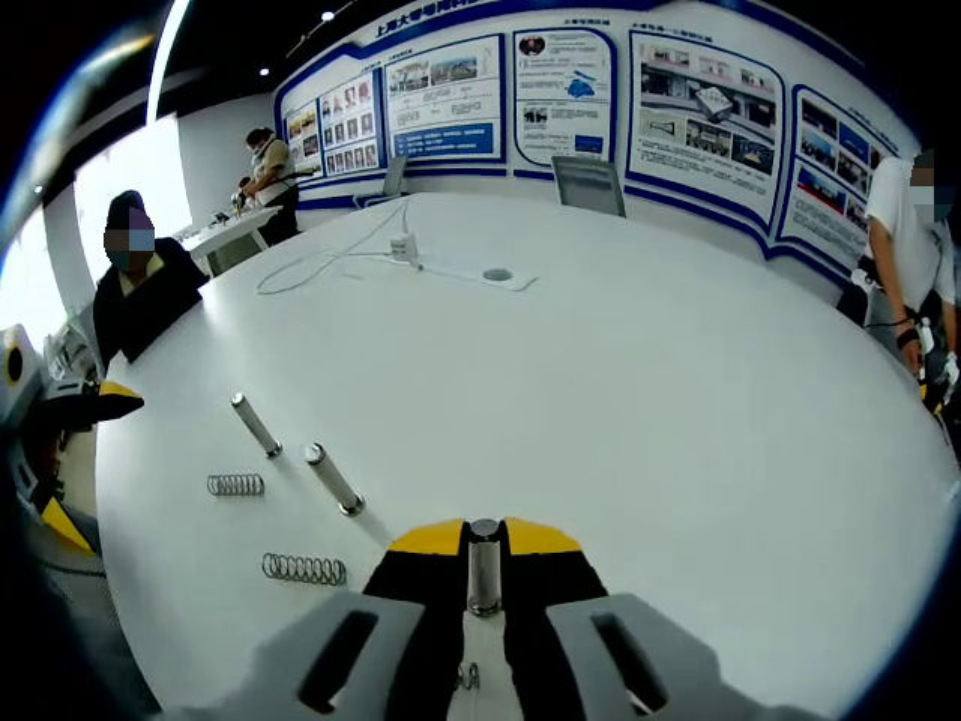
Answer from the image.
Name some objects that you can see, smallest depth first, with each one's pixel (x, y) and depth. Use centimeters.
1. metal coil spring: [277, 567]; 12.9 cm
2. metal coil spring: [236, 484]; 16.9 cm
3. white power adapter: [403, 248]; 44.8 cm
4. grey office chair: [581, 182]; 115.4 cm
5. grey office chair: [395, 171]; 215.8 cm

